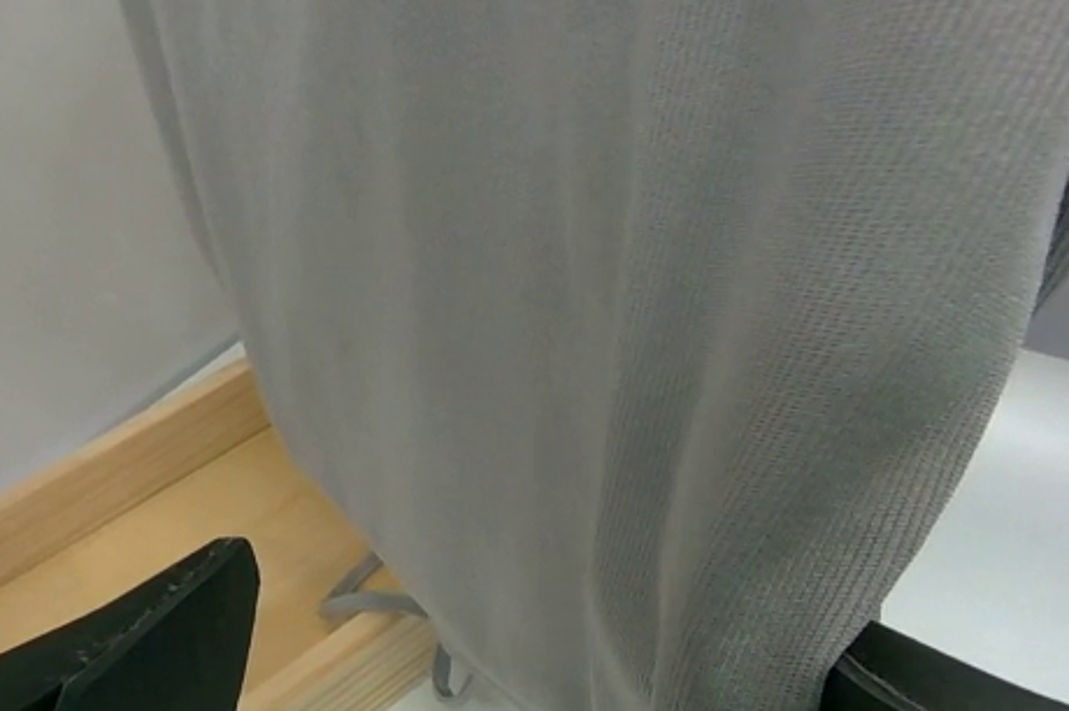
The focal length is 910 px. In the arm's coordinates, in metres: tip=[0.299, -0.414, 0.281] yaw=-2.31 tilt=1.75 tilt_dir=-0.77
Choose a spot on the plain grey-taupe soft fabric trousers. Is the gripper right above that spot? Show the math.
Plain grey-taupe soft fabric trousers: at (633, 214)
Going straight down, the gripper lands: below the image
Offset right in the image ≈ 0.028 m
Offset up in the image ≈ -0.007 m, after correcting for the viewing angle (in raw pixels, the point is above the landing spot)
Image right, in the arm's axes = (cos(yaw), sin(yaw)) = (cos(-2.31), sin(-2.31)) = (-0.674, -0.739)
Image up, in the arm's axes = (-sin(yaw), cos(yaw)) = (0.739, -0.674)
Move = offset right × image right + offset up × image up = 0.028 × (-0.674, -0.739) + (-0.007) × (0.739, -0.674) = (-0.024, -0.016) m
Target = tip + move = (0.299, -0.414) + (-0.024, -0.016) = (0.275, -0.430) m
Length of the move = √((-0.024)² + (-0.016)²) = 0.029 m
Lined up (within 0.02 m)? 0.029 ≥ 0.02, so no
